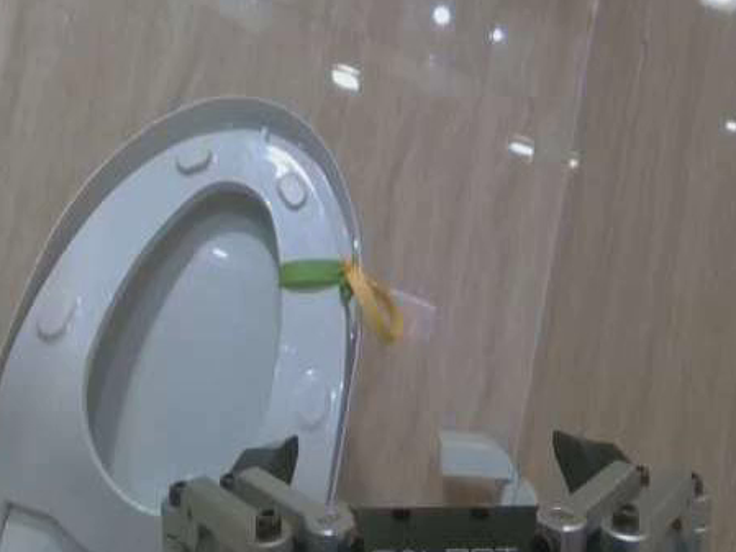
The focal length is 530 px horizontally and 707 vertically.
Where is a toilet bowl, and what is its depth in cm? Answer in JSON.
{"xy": [161, 354], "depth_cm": 64.1}
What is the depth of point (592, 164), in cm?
83.6
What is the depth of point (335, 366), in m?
0.590
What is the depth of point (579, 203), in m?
0.861
